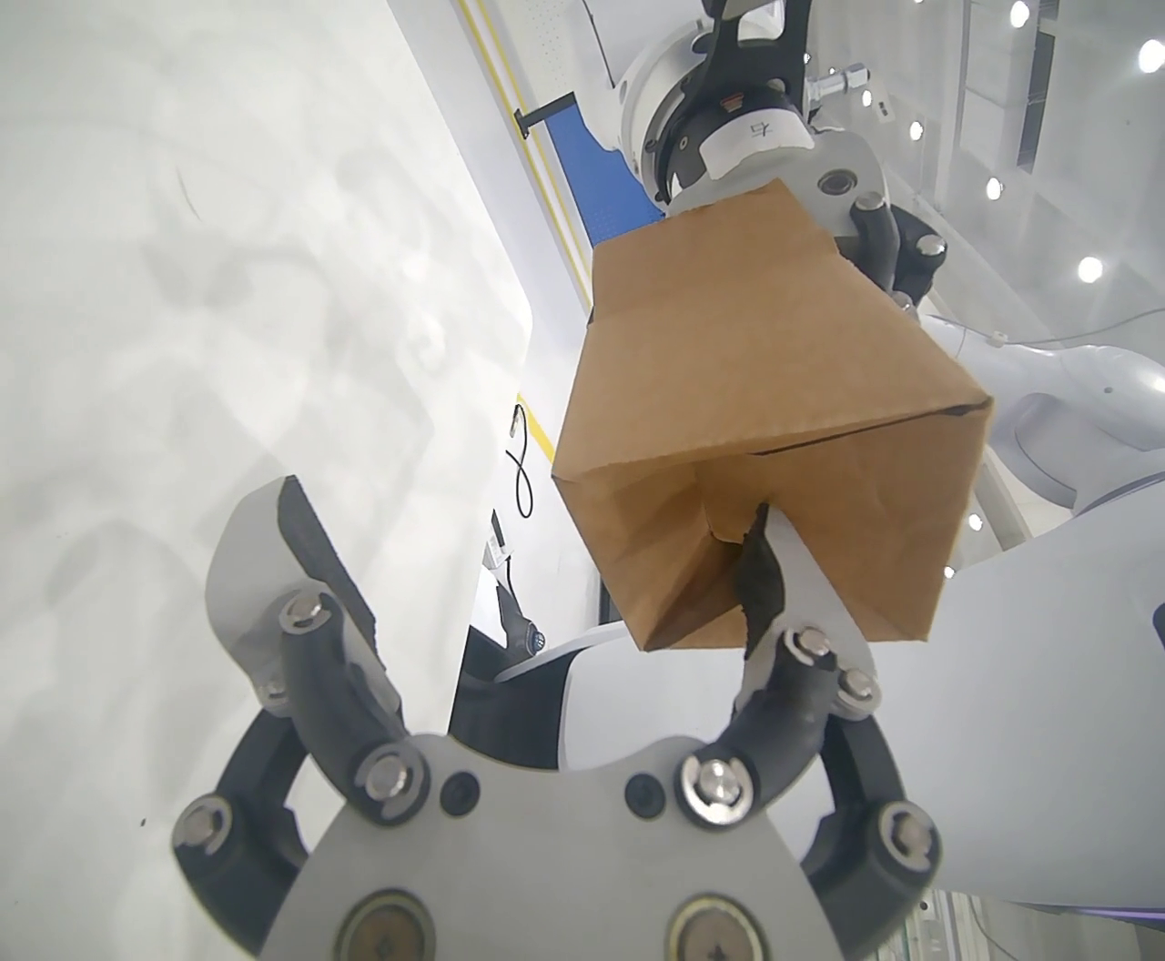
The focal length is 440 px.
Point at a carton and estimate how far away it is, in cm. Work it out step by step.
Pixel: (764, 363)
Endpoints: (573, 387), (975, 467)
Span in pixels = √((975 - 573)² + (467 - 387)²) = 410 px
Physical span ≈ 8.3 cm
Depth = focal length · physical span / span in pixels = 440 · 8.3 / 410 = 8.9 cm
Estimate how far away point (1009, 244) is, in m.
3.463
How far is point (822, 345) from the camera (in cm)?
8.7
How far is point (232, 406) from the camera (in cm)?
20.2
